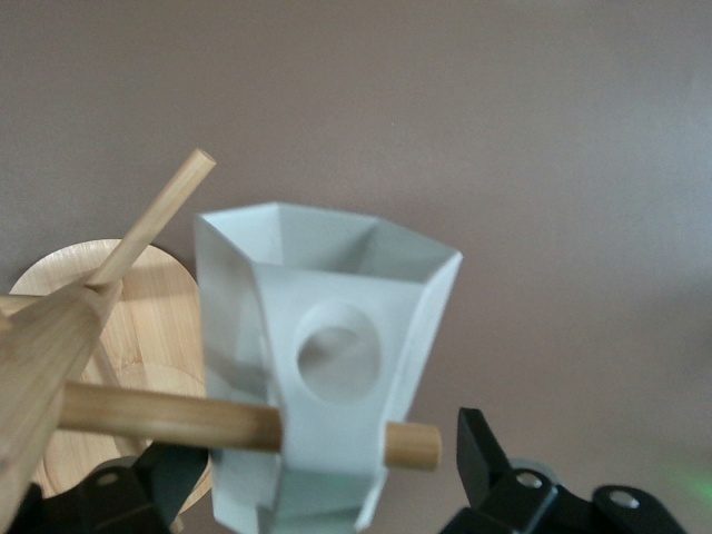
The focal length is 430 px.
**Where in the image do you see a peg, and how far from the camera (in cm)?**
167,417, 9.2 cm

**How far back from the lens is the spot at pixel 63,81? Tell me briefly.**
Roughly 29.3 cm from the viewpoint.

